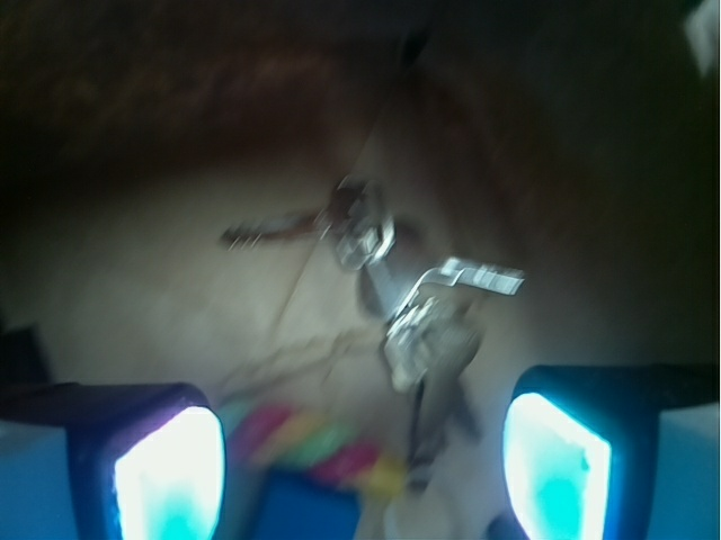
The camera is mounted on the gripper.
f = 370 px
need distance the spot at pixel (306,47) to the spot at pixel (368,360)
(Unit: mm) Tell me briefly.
approx 104 mm
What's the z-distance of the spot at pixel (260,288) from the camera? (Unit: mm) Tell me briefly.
Somewhere near 120 mm.
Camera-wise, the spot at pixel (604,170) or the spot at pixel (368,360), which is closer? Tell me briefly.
I'd say the spot at pixel (604,170).
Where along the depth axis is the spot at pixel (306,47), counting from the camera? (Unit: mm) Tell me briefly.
About 116 mm.
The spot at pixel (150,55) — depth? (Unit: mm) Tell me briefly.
The spot at pixel (150,55) sits about 104 mm away.
